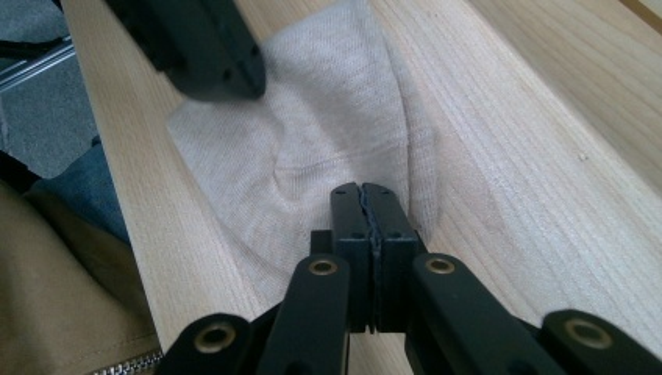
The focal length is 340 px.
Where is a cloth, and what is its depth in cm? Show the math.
Position in the image: (334, 130)
Edges: (209, 200), (419, 102)
Size in pixels = √((419 − 209)² + (200 − 102)²) = 232 px
True size ≈ 8.9 cm
Depth = focal length × true size ÷ size in pixels = 340 × 8.9 ÷ 232 = 13.0 cm
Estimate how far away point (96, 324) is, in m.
0.154
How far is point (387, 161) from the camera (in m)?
0.110
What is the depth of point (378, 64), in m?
0.127
